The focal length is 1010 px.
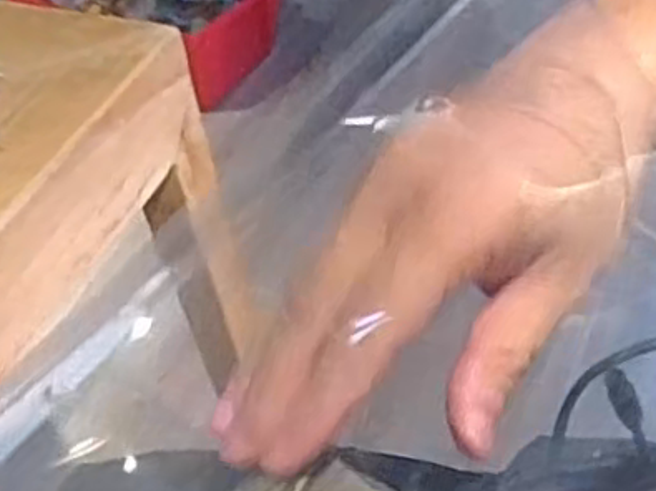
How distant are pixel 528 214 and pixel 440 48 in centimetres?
217.7

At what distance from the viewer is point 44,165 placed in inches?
27.16

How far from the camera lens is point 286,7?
2.268m

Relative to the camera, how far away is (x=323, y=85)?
2.199 metres

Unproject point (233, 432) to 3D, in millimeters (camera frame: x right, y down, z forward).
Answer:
(-28, 55, 298)

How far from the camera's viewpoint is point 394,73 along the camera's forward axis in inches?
91.08

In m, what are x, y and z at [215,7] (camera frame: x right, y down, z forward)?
(-0.206, -0.438, 1.994)

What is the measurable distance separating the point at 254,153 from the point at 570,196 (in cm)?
177.6

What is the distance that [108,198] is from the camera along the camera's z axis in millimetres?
745

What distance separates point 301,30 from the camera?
2253 mm

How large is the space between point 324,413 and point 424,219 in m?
0.059

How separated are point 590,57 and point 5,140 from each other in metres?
0.496

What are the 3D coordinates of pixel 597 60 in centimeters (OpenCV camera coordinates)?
(8.3, -5.6, 31.5)

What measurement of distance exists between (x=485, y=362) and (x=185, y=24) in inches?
69.88

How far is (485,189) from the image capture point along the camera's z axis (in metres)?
0.279

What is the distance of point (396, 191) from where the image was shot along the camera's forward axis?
0.288 metres

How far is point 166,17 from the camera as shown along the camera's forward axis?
194.5 centimetres
